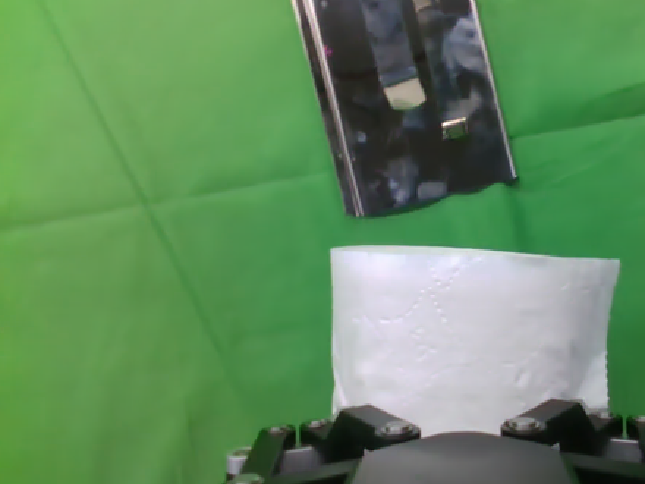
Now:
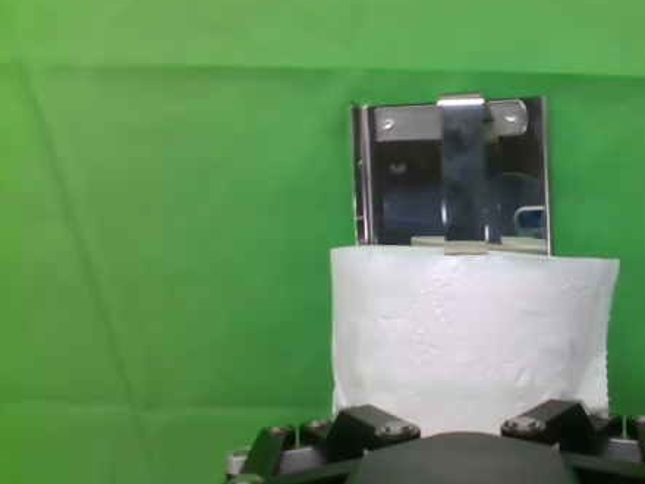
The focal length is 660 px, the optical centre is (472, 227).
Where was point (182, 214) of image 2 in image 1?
[155, 35]
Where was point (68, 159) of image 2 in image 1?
[59, 11]
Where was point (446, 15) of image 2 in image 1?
out of view
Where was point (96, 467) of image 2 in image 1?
[122, 260]
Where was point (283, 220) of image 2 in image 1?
[238, 22]
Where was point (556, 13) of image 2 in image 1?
out of view
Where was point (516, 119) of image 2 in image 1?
out of view
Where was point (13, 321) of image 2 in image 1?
[38, 153]
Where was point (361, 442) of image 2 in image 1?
on the gripper
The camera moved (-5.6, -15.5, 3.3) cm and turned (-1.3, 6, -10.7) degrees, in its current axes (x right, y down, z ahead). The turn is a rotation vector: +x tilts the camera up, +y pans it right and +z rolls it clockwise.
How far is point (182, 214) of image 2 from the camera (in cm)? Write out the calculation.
In image 1: (155, 35)
Lens distortion: small
With the camera's turn undone = (155, 35) rotated by (1.3, -6, 10.7) degrees = (109, -59)
Shift in y = -59 - 214 = -273 px
Pixels from centre = -59 - 227 = -286 px
Depth = (focal length · move down - pixels from centre · move ahead) / shift = (660 · (-15.5) - (-286) · 3.3) / (-273) = (-10230 - (-943.8)) / (-273) = -9286.2 / (-273) = 34.0 cm
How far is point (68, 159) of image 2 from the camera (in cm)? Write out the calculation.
In image 1: (59, 11)
Lens distortion: small
With the camera's turn undone = (59, 11) rotated by (1.3, -6, 10.7) degrees = (6, -108)
Shift in y = -108 - 159 = -267 px
Pixels from centre = -108 - 227 = -335 px
Depth = (focal length · move down - pixels from centre · move ahead) / shift = (660 · (-15.5) - (-335) · 3.3) / (-267) = (-10230 - (-1105.5)) / (-267) = -9124.5 / (-267) = 34.2 cm
